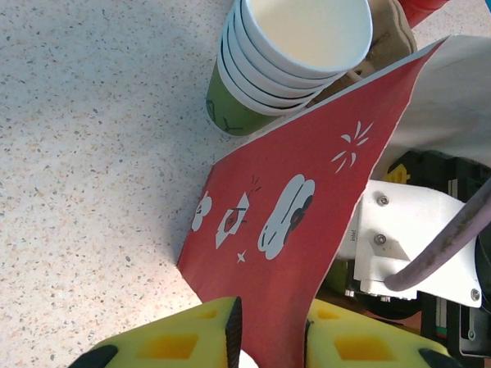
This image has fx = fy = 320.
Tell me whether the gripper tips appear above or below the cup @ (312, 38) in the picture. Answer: Below
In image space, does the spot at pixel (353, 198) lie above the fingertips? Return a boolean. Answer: True
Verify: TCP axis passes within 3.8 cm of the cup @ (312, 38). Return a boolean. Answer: False
